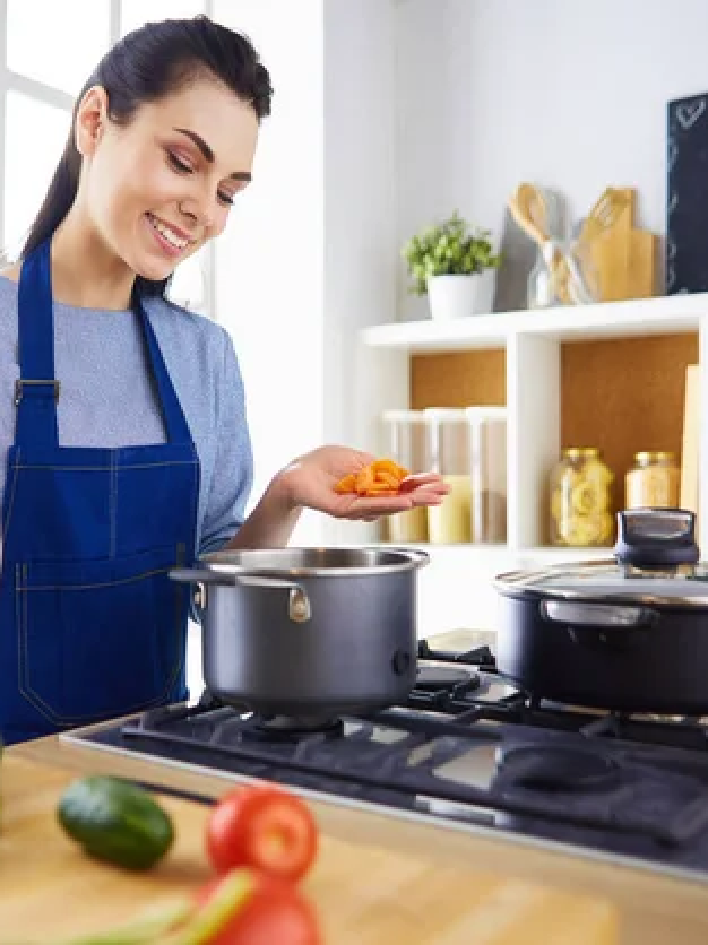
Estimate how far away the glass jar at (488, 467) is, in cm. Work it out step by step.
Opposite edges: (487, 406), (486, 544)
Actual size ≈ 37.5 cm
Size in pixels = √((487 − 486)² + (544 − 406)²) = 138 px
Focal length ≈ 1070 px
Depth = focal length × actual size / size in pixels = 1070 × 37.5 / 138 = 290.8 cm
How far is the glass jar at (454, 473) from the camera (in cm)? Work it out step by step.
Opposite edges: (445, 407), (451, 544)
Actual size ≈ 37.8 cm
Size in pixels = √((451 − 445)² + (544 − 407)²) = 137 px
Depth = focal length × actual size / size in pixels = 1070 × 37.8 / 137 = 295.2 cm
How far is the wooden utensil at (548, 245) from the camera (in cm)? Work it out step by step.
Opposite edges: (520, 183), (584, 304)
Actual size ≈ 36.3 cm
Size in pixels = √((584 − 520)² + (304 − 183)²) = 137 px
Depth = focal length × actual size / size in pixels = 1070 × 36.3 / 137 = 283.5 cm
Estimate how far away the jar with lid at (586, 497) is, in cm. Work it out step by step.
Opposite edges: (582, 447), (581, 547)
Actual size ≈ 25.2 cm
Size in pixels = √((582 − 581)² + (547 − 447)²) = 100 px
Depth = focal length × actual size / size in pixels = 1070 × 25.2 / 100 = 269.6 cm
